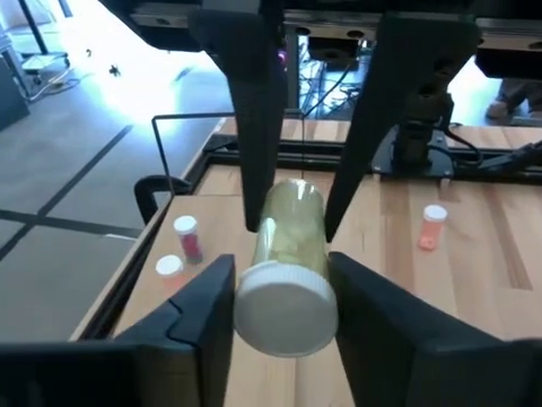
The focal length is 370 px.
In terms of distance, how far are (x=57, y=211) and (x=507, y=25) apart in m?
2.272

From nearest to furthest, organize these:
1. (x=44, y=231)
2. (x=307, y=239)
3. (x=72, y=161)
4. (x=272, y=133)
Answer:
(x=307, y=239) < (x=272, y=133) < (x=44, y=231) < (x=72, y=161)

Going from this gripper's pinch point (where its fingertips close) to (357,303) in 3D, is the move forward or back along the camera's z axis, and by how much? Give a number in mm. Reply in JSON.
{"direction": "back", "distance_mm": 28}

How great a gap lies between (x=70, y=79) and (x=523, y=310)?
165.54 inches

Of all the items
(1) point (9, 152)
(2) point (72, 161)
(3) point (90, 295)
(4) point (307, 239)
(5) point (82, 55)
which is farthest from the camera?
(5) point (82, 55)

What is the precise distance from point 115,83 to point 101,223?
2135 mm

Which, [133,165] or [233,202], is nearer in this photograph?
[233,202]

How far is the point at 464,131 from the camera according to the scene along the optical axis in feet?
2.422

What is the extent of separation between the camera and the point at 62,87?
351.8cm

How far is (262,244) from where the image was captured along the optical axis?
108 millimetres

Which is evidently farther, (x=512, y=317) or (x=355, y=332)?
(x=512, y=317)

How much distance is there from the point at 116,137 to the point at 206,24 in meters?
2.780

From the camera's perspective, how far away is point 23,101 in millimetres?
3050

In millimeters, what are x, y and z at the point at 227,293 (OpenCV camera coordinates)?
(-10, 21, 85)

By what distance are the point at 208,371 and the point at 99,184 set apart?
7.671 ft

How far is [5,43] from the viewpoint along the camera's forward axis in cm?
303.8

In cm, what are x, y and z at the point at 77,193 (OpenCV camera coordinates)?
(-116.5, -5.8, 211.1)

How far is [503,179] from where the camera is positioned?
0.607 m

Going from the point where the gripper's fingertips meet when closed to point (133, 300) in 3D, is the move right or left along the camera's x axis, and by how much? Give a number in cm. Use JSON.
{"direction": "left", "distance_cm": 16.4}

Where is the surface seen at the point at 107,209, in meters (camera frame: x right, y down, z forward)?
(-0.911, 0.034, 1.972)

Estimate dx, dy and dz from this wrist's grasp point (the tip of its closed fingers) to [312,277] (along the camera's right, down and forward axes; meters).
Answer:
(0.008, -0.002, -0.021)

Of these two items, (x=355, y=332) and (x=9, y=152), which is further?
(x=9, y=152)

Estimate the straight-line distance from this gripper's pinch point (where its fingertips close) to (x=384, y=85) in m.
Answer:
0.069

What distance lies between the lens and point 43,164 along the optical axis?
240.4cm

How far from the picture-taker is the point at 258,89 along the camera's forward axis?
0.131 metres

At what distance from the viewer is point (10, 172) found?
7.736 feet

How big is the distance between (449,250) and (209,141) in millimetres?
471
